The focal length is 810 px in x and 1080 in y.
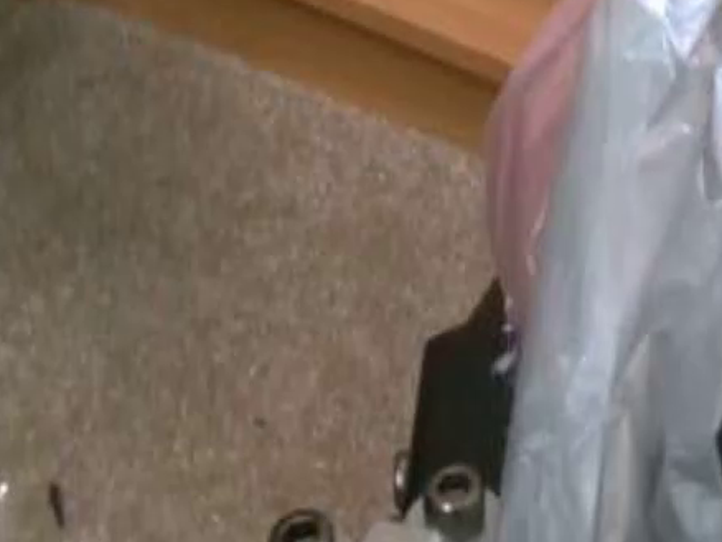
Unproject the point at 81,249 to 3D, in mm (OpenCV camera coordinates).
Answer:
(-130, -8, 413)

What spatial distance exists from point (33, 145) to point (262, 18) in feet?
0.411

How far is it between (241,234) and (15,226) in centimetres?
10.3

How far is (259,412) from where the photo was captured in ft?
1.280

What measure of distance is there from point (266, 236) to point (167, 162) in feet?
0.198

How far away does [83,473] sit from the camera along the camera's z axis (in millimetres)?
369

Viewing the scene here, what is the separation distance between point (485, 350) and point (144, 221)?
324mm

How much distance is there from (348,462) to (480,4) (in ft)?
0.680

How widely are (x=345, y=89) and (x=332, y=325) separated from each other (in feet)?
0.379

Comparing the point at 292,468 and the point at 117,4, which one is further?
the point at 117,4

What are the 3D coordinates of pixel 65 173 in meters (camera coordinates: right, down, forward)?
(-0.144, -0.037, 0.430)

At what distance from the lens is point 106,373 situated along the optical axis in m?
0.389

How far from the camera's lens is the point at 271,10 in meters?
0.455

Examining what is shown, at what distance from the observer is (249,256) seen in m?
0.426

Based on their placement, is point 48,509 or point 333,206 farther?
point 333,206

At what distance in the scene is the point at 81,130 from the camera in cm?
44.3

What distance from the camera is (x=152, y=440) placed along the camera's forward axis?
37.9cm

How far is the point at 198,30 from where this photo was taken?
47.6cm

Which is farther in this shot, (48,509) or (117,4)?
(117,4)

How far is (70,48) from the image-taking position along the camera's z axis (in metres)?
0.465

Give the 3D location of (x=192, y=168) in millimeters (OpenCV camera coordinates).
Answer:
(-86, -41, 443)
